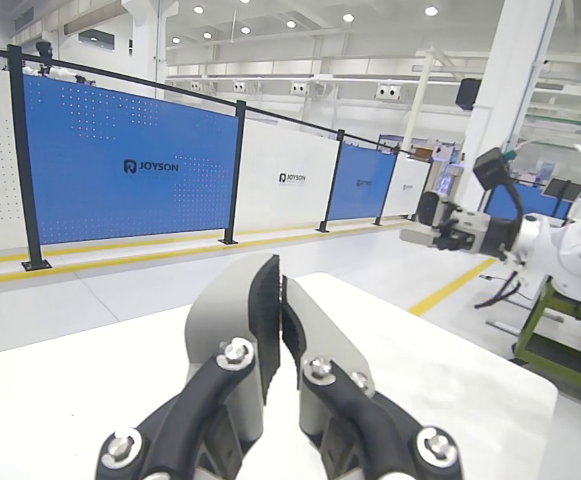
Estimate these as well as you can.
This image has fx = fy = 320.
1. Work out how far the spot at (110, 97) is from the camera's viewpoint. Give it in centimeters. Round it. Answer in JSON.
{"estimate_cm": 193}
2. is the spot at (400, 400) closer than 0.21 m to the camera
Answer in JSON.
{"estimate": false}
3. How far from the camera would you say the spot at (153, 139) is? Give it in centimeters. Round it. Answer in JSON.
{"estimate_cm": 218}
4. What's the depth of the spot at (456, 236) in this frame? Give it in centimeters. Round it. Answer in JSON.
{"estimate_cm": 46}
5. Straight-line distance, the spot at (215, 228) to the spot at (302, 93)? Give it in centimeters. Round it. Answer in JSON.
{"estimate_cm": 494}
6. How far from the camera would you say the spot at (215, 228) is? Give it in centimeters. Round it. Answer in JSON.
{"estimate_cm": 277}
